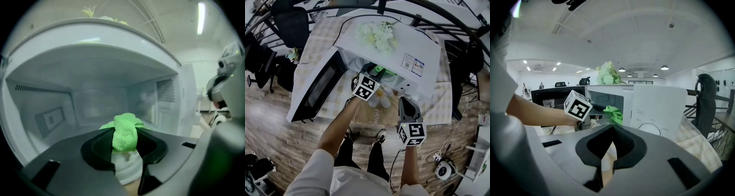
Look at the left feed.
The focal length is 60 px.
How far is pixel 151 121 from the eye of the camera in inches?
7.50

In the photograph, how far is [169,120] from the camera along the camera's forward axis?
130 millimetres

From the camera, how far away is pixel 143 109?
0.735ft

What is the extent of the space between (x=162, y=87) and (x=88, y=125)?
34.6 centimetres

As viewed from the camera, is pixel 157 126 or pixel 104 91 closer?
pixel 157 126

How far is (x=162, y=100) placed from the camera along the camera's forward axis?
14.4cm

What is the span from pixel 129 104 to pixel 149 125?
6.20 inches

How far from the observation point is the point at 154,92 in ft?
0.548

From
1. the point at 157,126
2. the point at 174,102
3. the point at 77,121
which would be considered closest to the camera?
the point at 174,102

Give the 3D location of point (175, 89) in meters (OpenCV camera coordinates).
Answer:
(0.123, -0.022, 0.108)

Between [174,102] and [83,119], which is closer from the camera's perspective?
[174,102]

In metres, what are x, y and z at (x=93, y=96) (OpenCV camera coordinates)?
(-0.146, -0.010, 0.264)

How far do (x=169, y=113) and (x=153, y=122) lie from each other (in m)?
0.072

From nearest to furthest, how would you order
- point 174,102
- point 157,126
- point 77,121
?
point 174,102, point 157,126, point 77,121

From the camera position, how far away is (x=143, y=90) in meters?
0.211

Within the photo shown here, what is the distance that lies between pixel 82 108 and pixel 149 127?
1.012 ft

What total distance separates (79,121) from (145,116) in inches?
12.01

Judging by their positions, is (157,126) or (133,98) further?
(133,98)

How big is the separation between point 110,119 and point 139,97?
194mm

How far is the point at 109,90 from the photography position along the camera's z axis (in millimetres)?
295

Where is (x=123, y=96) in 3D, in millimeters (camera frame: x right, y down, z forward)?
(4, -9, 333)

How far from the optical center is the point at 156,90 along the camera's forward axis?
0.520 feet

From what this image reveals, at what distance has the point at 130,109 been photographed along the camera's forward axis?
319 mm
